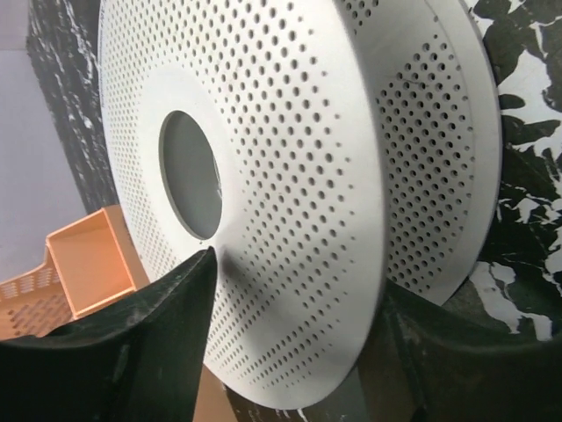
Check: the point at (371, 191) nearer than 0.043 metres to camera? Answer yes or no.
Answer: No
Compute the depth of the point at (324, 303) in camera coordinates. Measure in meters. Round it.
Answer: 0.11 metres
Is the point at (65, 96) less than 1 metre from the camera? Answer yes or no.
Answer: Yes
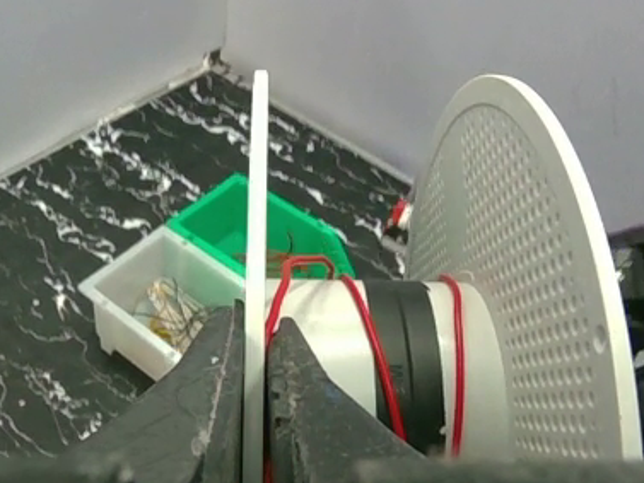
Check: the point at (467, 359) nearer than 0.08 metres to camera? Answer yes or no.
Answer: No
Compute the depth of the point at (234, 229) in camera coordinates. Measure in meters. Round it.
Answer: 0.88 metres
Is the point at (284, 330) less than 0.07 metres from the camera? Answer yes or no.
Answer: No
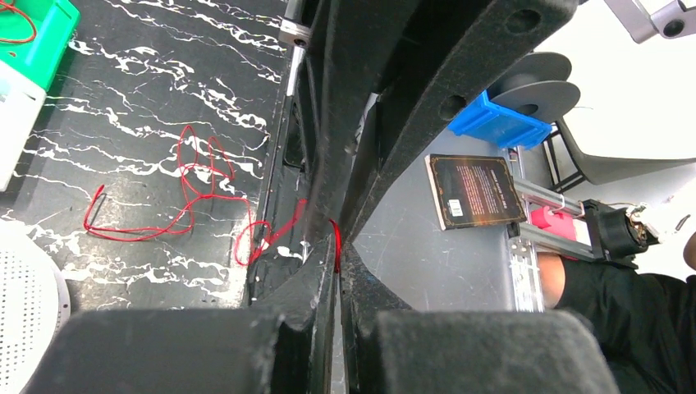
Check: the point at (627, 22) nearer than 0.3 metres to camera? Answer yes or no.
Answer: No
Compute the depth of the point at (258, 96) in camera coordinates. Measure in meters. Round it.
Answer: 0.55 metres
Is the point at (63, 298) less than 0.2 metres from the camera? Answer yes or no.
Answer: No
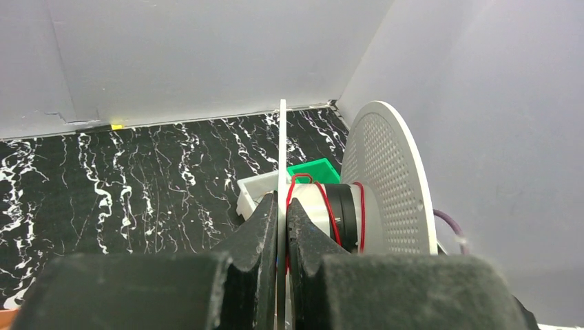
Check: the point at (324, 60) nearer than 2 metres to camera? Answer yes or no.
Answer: Yes
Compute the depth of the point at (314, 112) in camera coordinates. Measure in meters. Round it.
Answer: 0.98 metres
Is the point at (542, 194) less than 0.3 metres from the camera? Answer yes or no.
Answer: No
